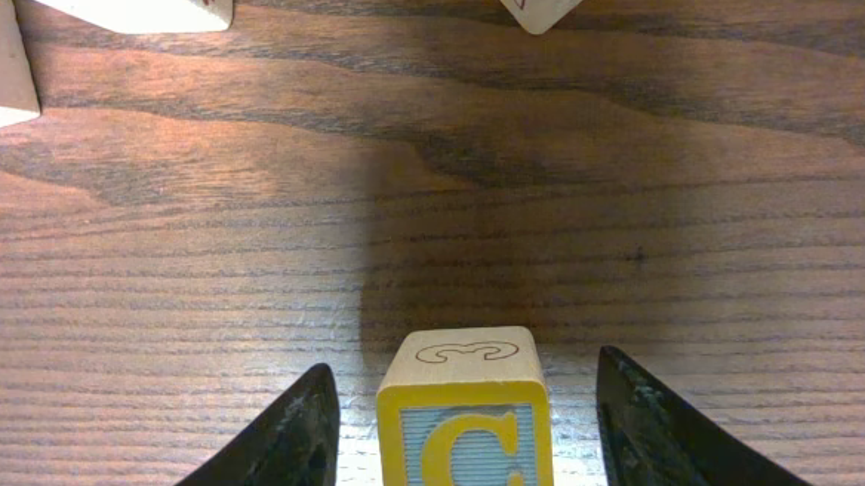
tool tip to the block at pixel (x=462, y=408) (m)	0.016
